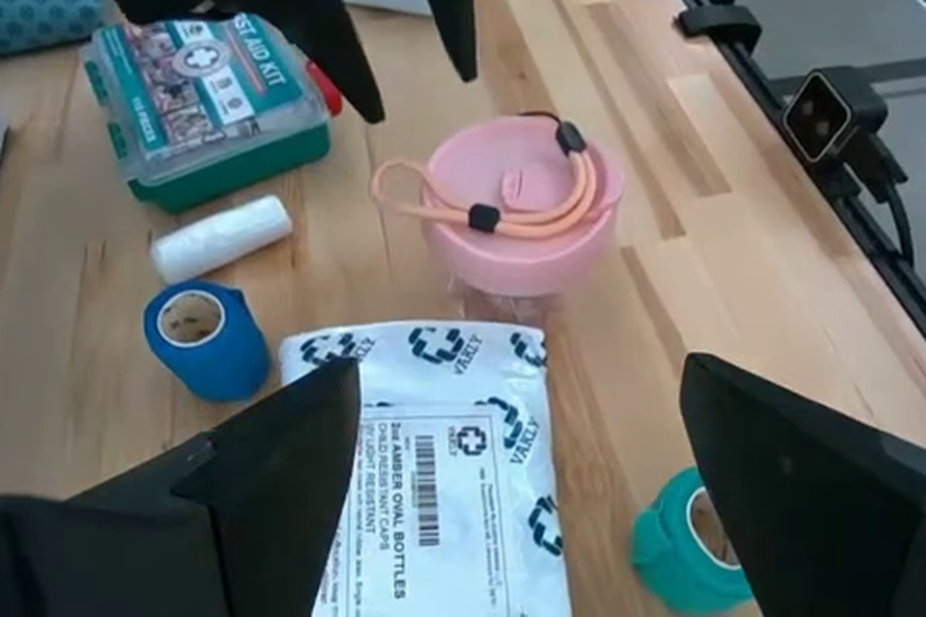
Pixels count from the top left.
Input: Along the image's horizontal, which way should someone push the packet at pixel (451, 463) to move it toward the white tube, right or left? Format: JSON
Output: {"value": "left"}
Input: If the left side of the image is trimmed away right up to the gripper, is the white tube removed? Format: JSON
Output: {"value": "yes"}
